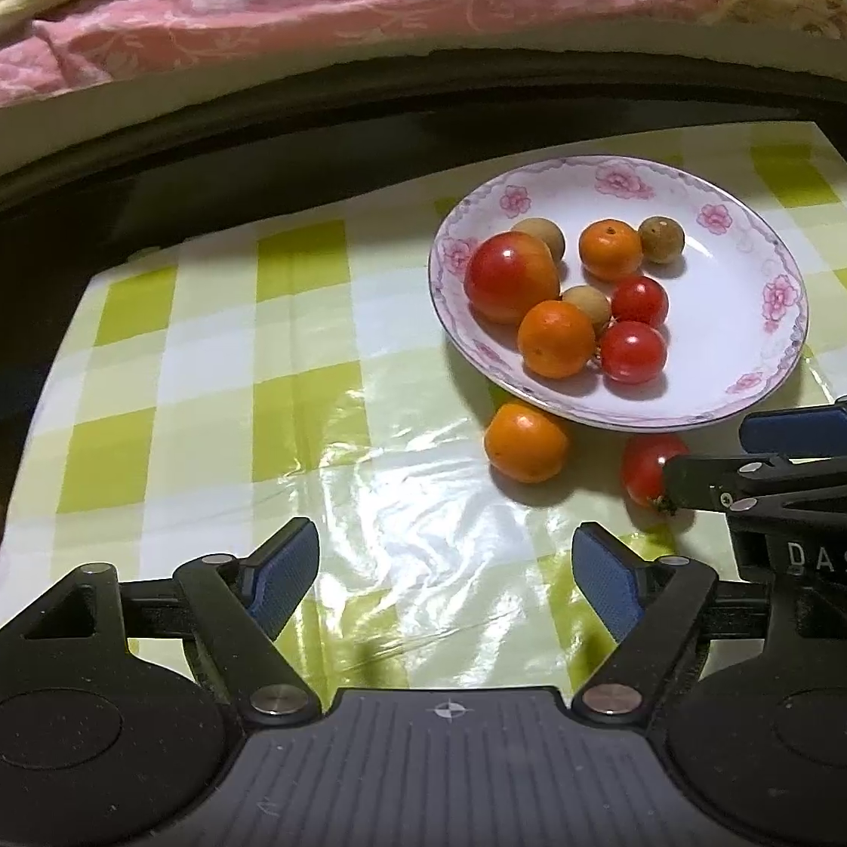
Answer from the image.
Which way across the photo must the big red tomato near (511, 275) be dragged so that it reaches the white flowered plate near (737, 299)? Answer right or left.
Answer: Right
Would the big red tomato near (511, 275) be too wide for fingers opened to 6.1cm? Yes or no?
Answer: No
